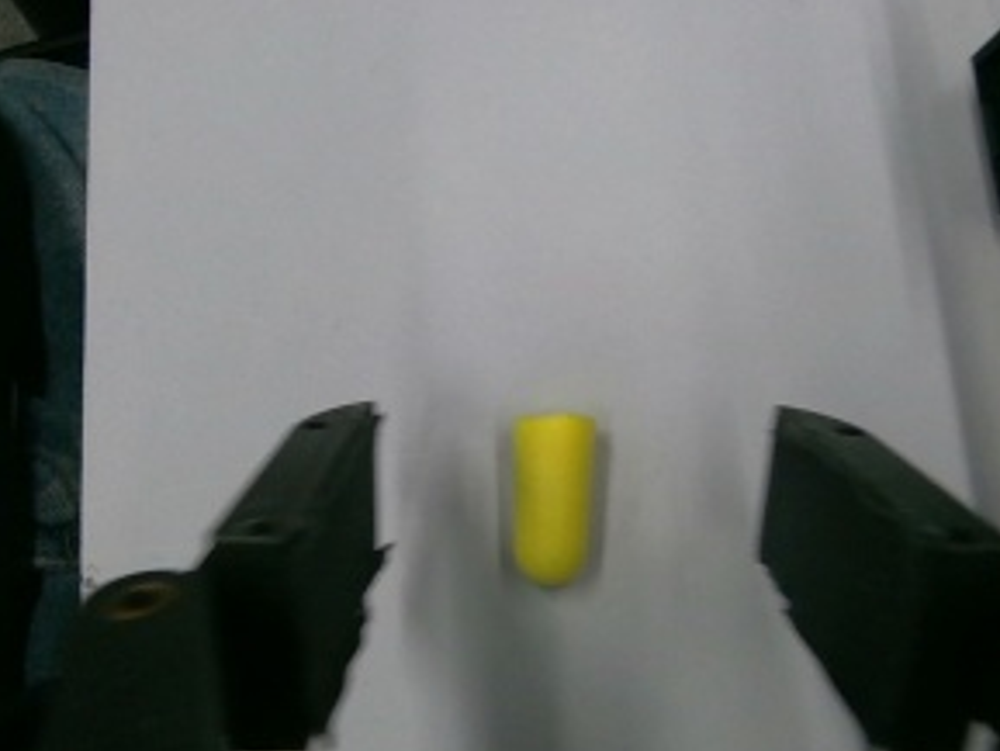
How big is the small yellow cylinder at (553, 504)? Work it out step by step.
Real size ≈ 2.5 cm
Edge pixels: (553, 413), (553, 586)
Size in pixels = 586 - 413 = 173 px
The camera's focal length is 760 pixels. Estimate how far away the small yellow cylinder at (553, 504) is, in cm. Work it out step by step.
Depth = focal length × real size / size in pixels = 760 × 2.5 / 173 = 11.0 cm
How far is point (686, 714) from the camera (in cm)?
11.1
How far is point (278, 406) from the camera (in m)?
0.126
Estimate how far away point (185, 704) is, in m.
0.052
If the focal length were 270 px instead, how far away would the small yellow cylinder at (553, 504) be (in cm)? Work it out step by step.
Depth = focal length × real size / size in pixels = 270 × 2.5 / 173 = 3.9 cm
